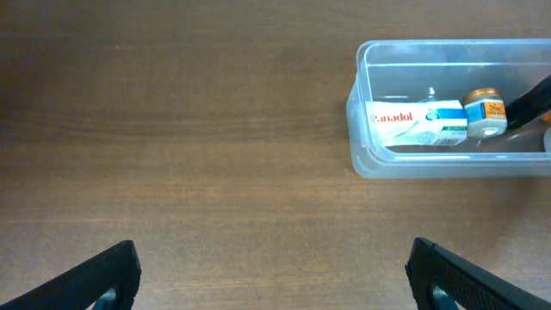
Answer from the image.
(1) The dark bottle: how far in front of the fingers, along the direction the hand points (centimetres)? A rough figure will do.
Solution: 24
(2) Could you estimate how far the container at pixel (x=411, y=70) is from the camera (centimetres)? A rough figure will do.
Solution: 33
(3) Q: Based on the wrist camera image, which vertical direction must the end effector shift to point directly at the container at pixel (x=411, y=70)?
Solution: up
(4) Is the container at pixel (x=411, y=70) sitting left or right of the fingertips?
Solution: right
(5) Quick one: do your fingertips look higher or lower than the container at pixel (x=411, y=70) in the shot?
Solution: lower
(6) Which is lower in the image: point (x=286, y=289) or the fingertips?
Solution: point (x=286, y=289)
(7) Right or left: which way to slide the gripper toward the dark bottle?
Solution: right
